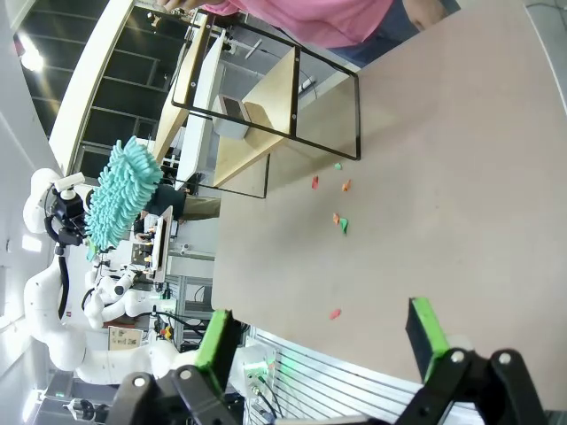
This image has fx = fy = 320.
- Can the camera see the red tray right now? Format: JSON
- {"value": false}
